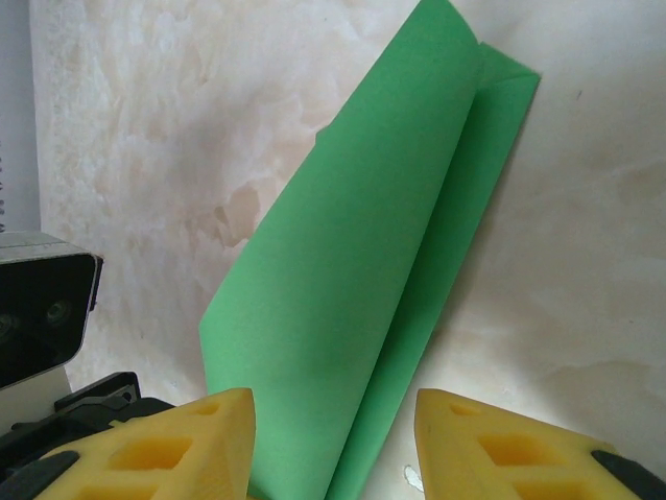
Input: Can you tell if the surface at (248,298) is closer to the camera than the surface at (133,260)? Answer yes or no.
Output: yes
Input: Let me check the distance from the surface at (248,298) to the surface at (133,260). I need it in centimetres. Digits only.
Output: 23.1
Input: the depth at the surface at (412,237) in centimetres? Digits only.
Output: 10.4
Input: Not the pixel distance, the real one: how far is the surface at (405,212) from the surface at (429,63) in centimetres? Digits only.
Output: 3.4
